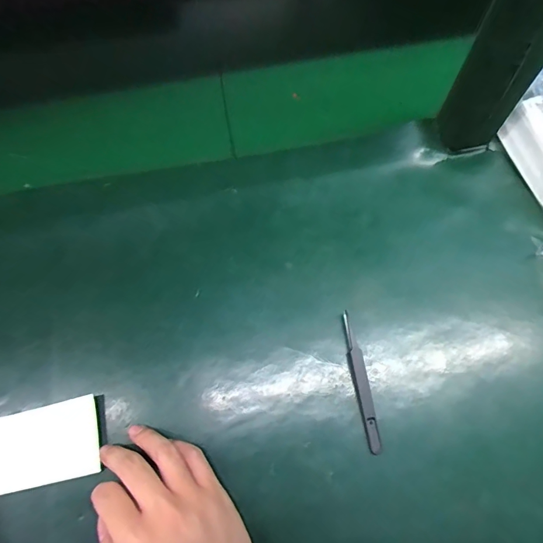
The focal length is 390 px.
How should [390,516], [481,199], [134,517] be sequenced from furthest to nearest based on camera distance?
[481,199] > [390,516] > [134,517]

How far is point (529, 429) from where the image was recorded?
31.3 cm

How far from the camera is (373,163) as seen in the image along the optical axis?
0.40 meters

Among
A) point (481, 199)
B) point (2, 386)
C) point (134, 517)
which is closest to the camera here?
point (134, 517)

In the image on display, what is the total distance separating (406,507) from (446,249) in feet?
0.74

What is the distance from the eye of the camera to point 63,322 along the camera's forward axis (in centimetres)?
35.8

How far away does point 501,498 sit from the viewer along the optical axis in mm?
295

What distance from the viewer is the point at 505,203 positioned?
1.246ft

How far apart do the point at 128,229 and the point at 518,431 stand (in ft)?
1.27

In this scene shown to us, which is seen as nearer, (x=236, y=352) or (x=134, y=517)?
(x=134, y=517)

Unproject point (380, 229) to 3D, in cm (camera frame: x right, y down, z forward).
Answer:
(10.6, -4.1, 37.5)

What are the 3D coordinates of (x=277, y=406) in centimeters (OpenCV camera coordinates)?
(0.5, 11.3, 32.2)

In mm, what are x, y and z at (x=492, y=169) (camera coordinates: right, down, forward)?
(224, -103, 391)

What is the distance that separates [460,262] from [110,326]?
33.1 centimetres

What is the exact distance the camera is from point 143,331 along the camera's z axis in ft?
1.14

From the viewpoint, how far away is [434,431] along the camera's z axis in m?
0.31

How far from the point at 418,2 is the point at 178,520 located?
0.74 m

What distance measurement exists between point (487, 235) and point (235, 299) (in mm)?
250

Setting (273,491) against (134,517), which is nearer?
(134,517)

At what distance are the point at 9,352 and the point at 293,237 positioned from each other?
28.5cm

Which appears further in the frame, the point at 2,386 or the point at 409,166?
the point at 409,166

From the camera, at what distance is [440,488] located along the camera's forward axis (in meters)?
0.30

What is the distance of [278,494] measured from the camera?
301mm
